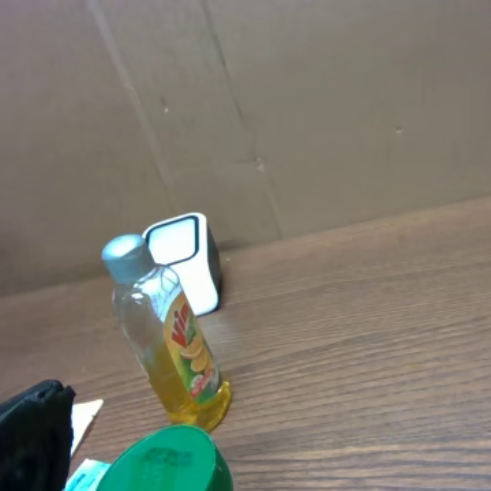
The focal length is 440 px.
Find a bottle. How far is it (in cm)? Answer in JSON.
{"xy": [154, 315], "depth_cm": 31.4}
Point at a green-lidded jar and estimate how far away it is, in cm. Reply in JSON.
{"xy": [173, 463], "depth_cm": 22.6}
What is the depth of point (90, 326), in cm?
58.0
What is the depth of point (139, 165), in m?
0.637
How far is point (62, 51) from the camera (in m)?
0.576
